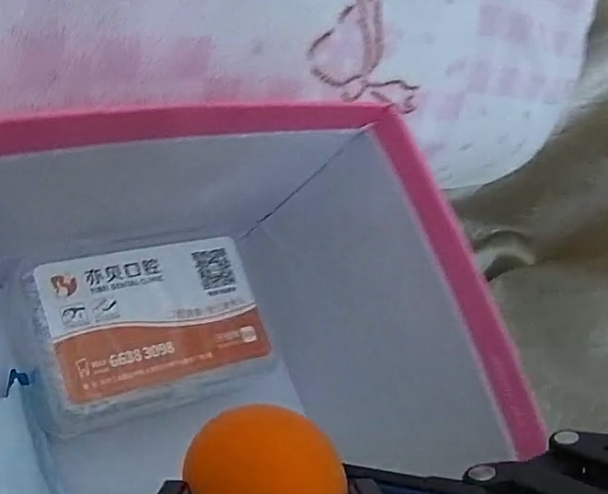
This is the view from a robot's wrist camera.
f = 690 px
**Question:** quick q: the spot at (416, 162) under 10 centimeters from the cam? (yes/no)
**Answer:** no

**Question:** The spot at (149, 239) is how far from the camera in cm? No need to be exact.
**Answer:** 25

**Question:** Assess if the spot at (47, 162) is at a larger distance from the camera than the spot at (172, 457). (yes/no)
**Answer:** no

**Question:** Can you tell me which is farther away, the spot at (499, 115) or the spot at (103, 414)?
**Answer:** spot at (499, 115)

